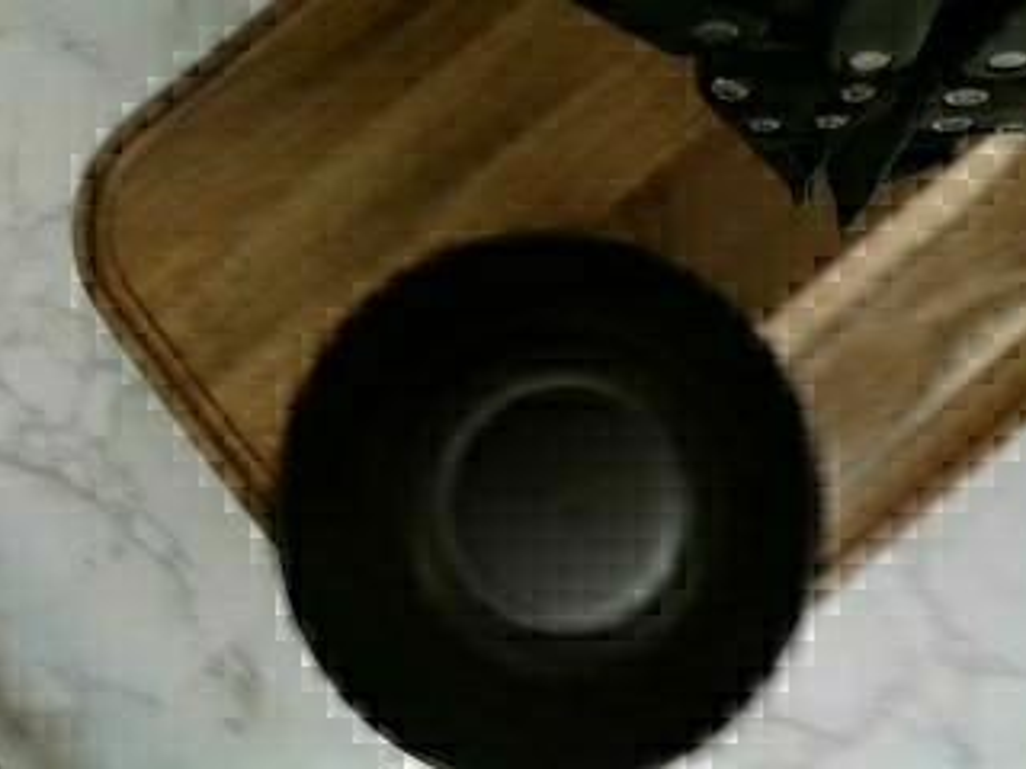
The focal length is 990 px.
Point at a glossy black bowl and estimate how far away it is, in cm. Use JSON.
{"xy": [549, 511], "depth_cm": 36.3}
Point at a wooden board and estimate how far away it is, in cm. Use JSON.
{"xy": [389, 129], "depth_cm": 39.4}
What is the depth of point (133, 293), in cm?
38.6
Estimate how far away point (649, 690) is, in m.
0.325
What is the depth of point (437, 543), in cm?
35.8
